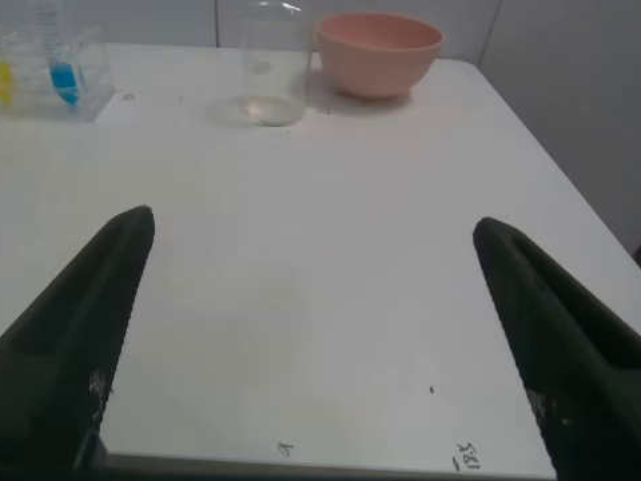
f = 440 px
At what distance from the camera does the surface at (235,342) appear? I need it in centimetres. -> Roughly 25.4 centimeters
The surface at (116,126) or the surface at (465,22), which one's closer? -> The surface at (116,126)
Between the surface at (10,178) and the surface at (235,342), what's the distance? I need it in centimetres. -> Roughly 27.2 centimeters
how far away is the surface at (108,321) from the camera in this shot
I need it in centimetres. -> Roughly 8.7 centimeters
Find the depth of the surface at (52,75). I need it in centimetres. -> Roughly 41.8 centimeters
Out of the surface at (23,58) and the surface at (10,178), which one is the farther away? -> The surface at (23,58)
